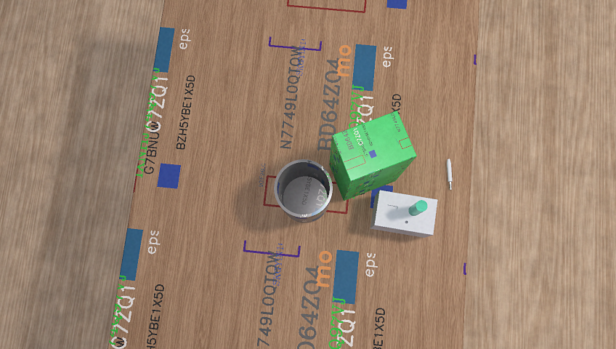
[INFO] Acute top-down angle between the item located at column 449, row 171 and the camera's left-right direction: 89°
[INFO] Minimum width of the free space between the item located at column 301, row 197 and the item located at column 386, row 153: 0.6 inches
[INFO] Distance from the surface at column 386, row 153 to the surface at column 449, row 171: 9.0 inches
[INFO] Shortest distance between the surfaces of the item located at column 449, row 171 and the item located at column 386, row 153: 3.4 inches
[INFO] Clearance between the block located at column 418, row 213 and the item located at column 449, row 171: 1.7 inches
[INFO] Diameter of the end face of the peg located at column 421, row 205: 0.6 inches
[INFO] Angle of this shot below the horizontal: 80°
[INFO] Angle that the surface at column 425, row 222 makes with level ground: 0°
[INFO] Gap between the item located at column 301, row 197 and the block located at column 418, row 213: 2.8 inches
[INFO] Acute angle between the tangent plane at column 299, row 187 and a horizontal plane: 0°
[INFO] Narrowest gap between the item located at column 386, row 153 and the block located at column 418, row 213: 0.4 inches
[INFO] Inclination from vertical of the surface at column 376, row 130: 90°
